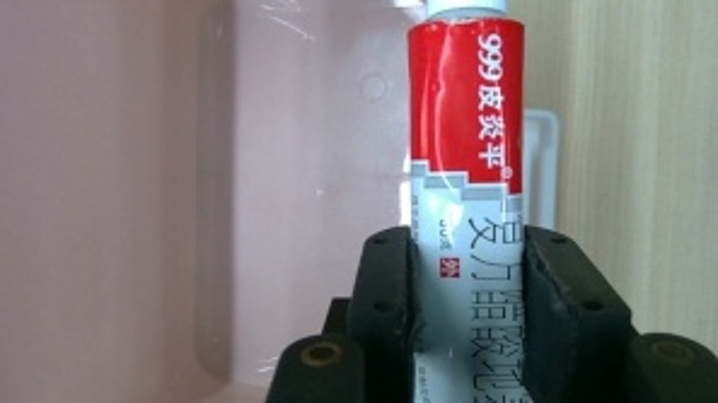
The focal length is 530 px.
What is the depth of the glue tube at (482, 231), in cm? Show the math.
Actual size ≈ 2.1 cm
Opposite edges: (412, 231), (523, 231)
Size in pixels = 523 - 412 = 111 px
Depth = focal length * actual size / size in pixels = 530 * 2.1 / 111 = 10.0 cm
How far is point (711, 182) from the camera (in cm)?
22.9
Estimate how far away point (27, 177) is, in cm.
19.1
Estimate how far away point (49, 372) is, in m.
0.202
